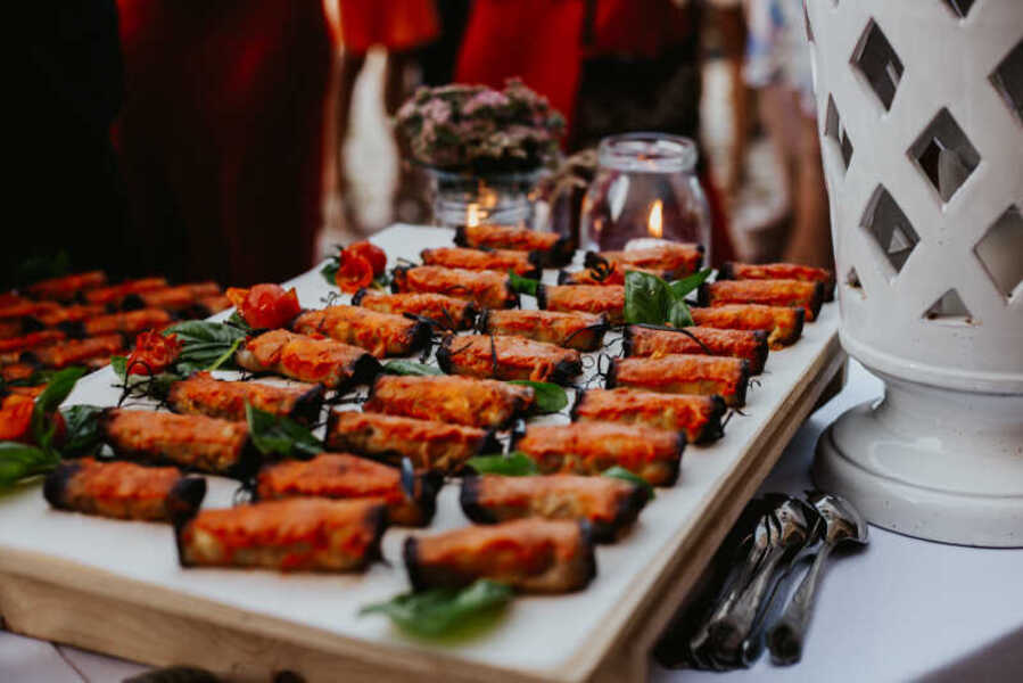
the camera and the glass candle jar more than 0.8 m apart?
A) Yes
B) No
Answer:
A)
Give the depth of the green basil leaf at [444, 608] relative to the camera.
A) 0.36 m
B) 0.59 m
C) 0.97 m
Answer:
B)
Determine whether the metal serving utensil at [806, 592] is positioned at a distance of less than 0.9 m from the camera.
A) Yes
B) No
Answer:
A)
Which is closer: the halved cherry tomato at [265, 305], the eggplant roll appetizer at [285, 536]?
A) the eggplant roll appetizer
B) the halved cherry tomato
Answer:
A)
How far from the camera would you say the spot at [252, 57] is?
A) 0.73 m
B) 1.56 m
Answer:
B)
